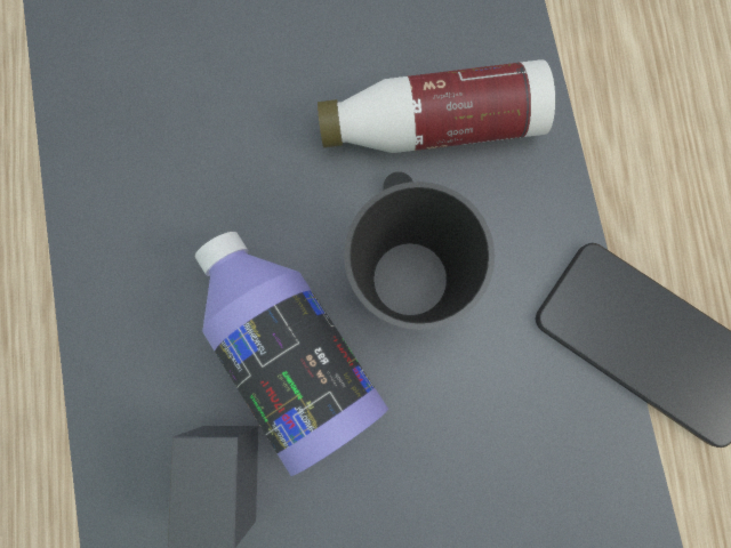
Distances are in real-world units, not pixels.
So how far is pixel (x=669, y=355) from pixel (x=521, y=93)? Roughly 193 millimetres.
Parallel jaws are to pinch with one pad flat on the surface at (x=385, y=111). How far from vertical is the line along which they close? Roughly 23°.
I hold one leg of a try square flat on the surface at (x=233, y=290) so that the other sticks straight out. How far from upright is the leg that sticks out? Roughly 37°.
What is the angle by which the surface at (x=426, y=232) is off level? Roughly 83°.
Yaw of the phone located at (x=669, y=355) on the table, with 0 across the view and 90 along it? Roughly 35°.
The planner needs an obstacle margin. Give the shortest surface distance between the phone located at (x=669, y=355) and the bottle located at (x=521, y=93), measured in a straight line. Roughly 78 millimetres.
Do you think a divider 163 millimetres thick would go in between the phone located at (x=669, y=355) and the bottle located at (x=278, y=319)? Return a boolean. False
